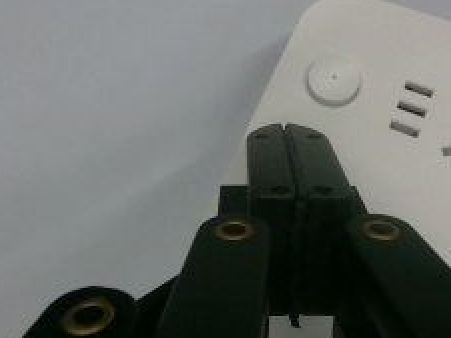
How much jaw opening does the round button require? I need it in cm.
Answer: 1.4 cm
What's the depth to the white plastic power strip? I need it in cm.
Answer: 12.1 cm
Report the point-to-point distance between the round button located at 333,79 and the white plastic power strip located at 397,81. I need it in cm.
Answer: 1.8 cm
